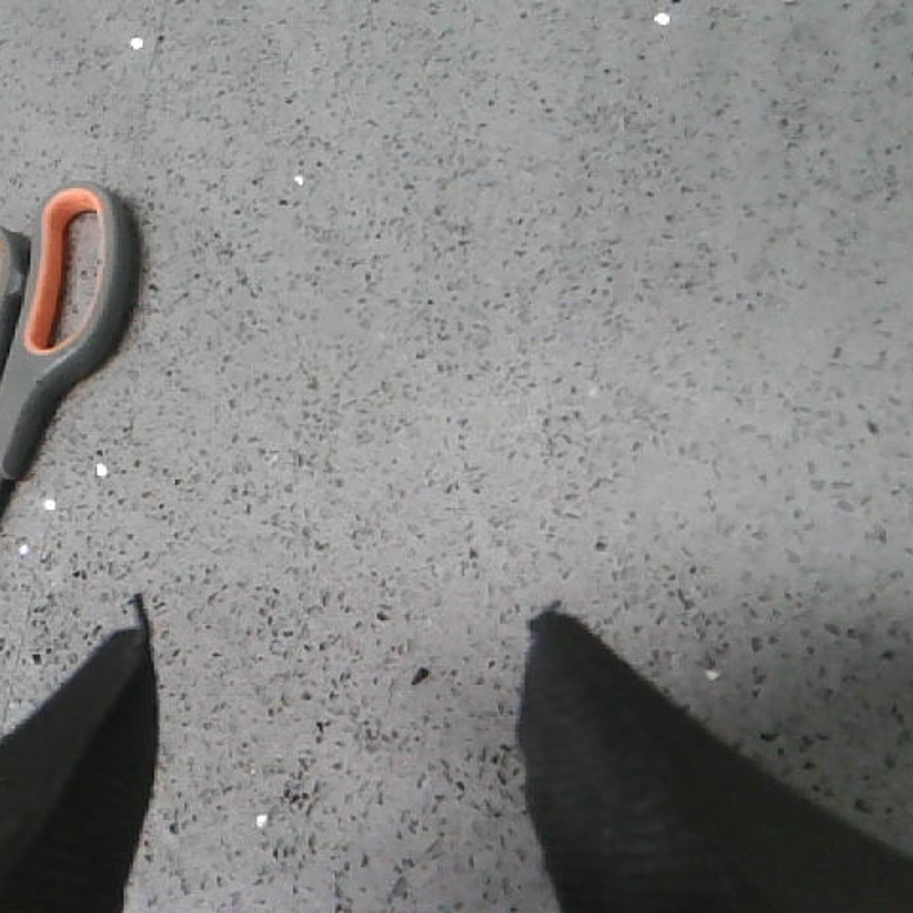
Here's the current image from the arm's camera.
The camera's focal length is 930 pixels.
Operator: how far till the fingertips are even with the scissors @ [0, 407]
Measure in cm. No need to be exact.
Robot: 17 cm
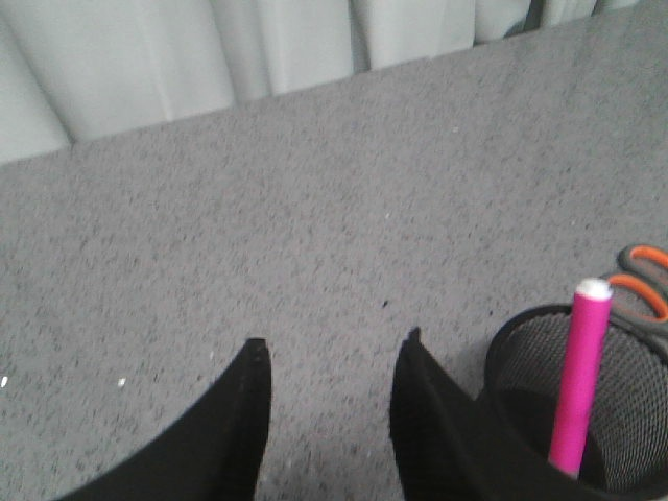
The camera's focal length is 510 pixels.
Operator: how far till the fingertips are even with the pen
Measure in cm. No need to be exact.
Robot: 10 cm
